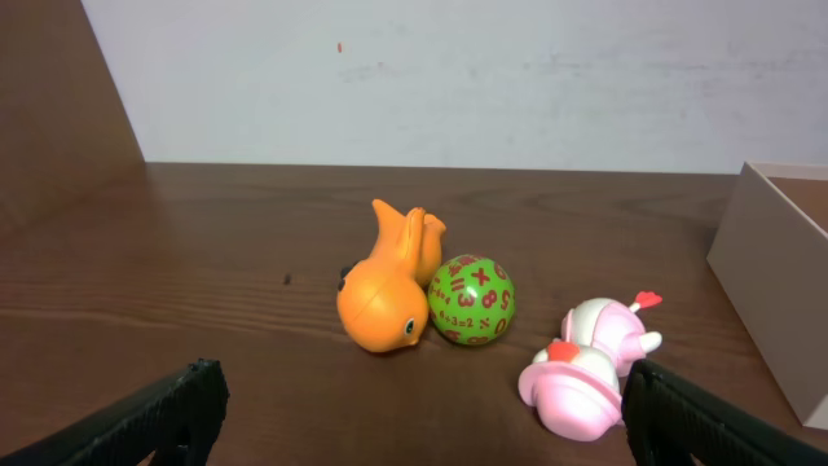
Q: Measured from the gripper fingertips, where does the green ball sit? Use centimetres and the camera axes x right, y forward, z up, and give x, y, z.
A: (3.8, 20.1, -0.4)
